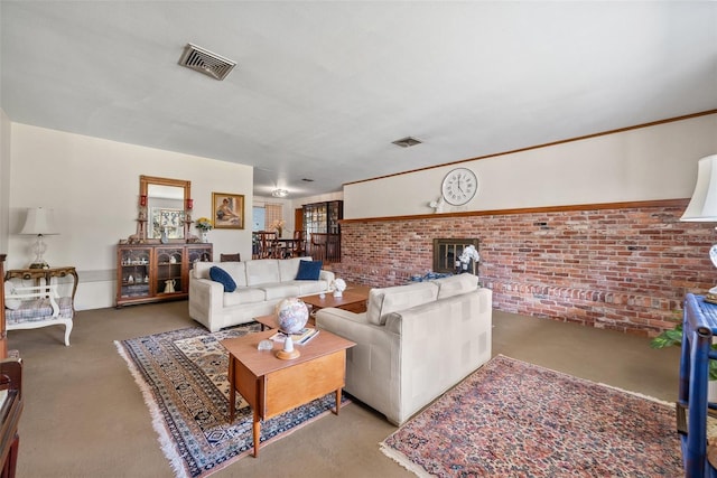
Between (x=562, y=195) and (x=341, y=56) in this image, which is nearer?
(x=341, y=56)

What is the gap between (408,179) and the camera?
611 cm

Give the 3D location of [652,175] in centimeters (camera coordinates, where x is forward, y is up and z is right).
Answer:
(352, 75, 345)

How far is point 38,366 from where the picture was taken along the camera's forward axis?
98.7 inches

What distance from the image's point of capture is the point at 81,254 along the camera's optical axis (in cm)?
432

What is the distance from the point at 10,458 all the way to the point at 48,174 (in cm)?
463

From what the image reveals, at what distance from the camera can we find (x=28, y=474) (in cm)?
142

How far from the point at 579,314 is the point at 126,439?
15.6 feet

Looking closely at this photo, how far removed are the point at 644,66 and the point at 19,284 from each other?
7035mm

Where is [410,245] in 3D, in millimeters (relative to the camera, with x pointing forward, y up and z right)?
(5961, -134, 1036)

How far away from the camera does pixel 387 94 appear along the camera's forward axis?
113 inches

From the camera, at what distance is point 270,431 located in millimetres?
1744

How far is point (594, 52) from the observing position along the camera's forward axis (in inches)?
85.3

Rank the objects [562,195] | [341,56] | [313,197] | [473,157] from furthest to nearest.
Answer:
[313,197]
[473,157]
[562,195]
[341,56]

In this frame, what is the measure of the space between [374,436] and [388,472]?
0.89ft

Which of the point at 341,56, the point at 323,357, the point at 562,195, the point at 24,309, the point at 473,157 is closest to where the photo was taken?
the point at 323,357

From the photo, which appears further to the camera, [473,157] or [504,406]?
[473,157]

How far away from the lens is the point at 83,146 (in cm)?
427

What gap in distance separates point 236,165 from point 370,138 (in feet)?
9.75

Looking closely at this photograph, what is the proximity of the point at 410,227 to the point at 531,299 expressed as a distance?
245 centimetres

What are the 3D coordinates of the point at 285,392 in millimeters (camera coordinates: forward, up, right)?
(1606, -823, -393)

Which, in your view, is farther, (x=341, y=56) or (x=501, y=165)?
(x=501, y=165)

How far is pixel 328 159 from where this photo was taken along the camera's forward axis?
529 cm
